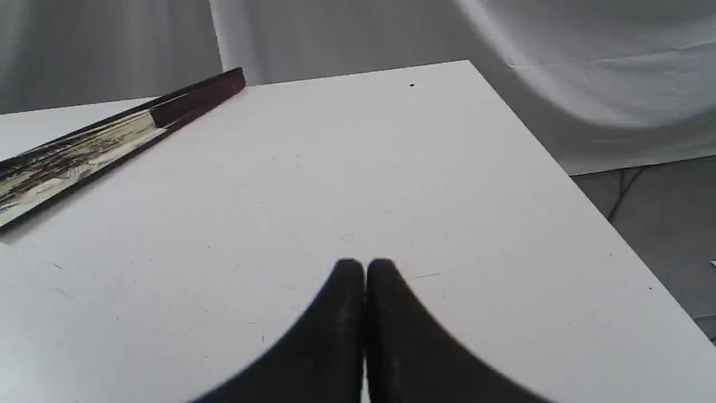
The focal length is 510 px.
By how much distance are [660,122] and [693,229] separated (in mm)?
395

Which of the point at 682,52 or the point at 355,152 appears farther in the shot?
the point at 682,52

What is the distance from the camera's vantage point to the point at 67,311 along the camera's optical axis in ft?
1.207

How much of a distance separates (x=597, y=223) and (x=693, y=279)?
118.8 cm

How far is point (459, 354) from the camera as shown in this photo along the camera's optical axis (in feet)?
0.241

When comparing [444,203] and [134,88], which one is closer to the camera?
[444,203]

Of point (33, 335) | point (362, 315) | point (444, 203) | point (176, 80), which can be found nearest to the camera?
point (362, 315)

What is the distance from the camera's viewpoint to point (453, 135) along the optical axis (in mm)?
532

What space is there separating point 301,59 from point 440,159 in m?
0.861

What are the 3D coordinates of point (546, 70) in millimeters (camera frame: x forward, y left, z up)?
(1499, -551, 302)

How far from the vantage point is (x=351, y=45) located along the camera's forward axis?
1300 mm

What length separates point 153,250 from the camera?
41.3 cm

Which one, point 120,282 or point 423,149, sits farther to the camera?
point 423,149

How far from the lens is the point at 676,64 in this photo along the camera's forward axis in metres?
1.588

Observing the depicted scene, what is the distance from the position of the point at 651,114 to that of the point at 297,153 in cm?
156.2

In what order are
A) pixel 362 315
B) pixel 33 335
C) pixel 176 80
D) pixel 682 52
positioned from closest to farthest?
pixel 362 315 < pixel 33 335 < pixel 176 80 < pixel 682 52

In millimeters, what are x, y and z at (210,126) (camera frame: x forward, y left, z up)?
(588, 176, 53)

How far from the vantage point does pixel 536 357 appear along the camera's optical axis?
310 mm

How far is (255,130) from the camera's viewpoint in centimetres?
57.2

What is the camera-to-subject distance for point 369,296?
0.095 meters

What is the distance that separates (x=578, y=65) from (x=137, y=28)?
1.223m

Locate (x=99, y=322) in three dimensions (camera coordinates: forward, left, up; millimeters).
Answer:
(358, 185, -106)

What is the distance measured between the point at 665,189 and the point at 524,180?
58.53 inches
